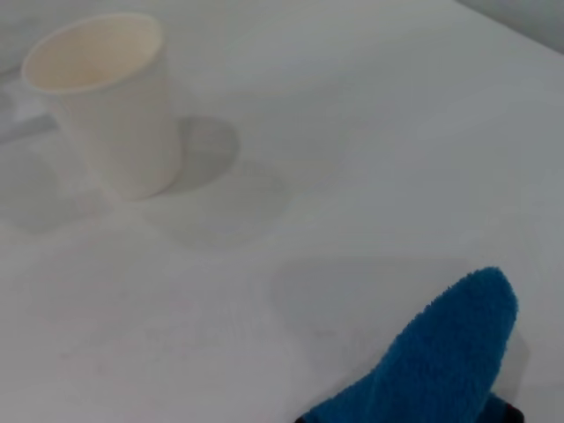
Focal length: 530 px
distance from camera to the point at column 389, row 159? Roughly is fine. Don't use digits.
thirty-two centimetres
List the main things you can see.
A white cup, a fuzzy blue cloth-like item, a pale flat surface
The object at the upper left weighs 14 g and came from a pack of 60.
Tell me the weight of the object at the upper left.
14 g
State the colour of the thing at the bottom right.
It is blue.
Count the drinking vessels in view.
One
